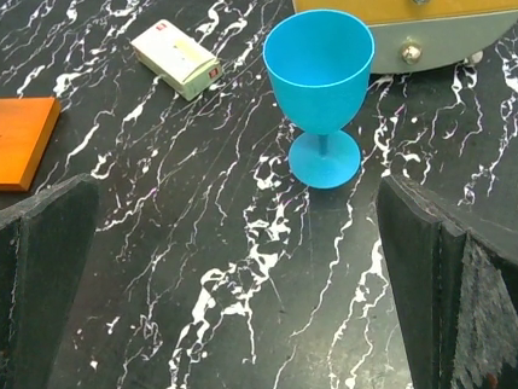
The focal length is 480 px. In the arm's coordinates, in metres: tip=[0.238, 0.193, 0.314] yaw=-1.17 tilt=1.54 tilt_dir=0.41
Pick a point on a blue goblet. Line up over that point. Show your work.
Blue goblet: at (319, 50)
Where the gripper would land: (313, 371)
Error right in the image ≈ 0.033 m
Error up in the image ≈ 0.225 m
Image right, in the arm's axes = (cos(yaw), sin(yaw)) = (cos(-1.17), sin(-1.17)) = (0.390, -0.921)
Image up, in the arm's axes = (-sin(yaw), cos(yaw)) = (0.921, 0.390)
Move = error right × image right + error up × image up = 0.033 × (0.390, -0.921) + 0.225 × (0.921, 0.390) = (0.220, 0.057) m
New position = tip + move = (0.238, 0.193) + (0.220, 0.057) = (0.458, 0.250) m
Length of the move = √(0.220² + 0.057²) = 0.227 m
Lined up to begin with (within 0.02 m)? 0.227 ≥ 0.02, so no
